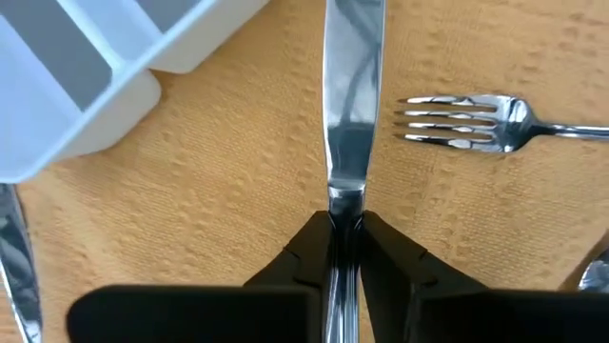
estimated depth of the point at column 549, row 258 (centimetres): 13.3
the point at column 102, row 15 distance to camera (centimetres): 14.8
camera depth of the point at column 187, row 217 (centimetres): 15.2
range to the point at column 572, row 176 (centimetres): 12.9
the point at column 572, row 36 depth estimate (centimetres): 12.3
estimated 3D distance, the point at column 187, row 217 to the point at column 265, row 239 (centimetres): 4.0
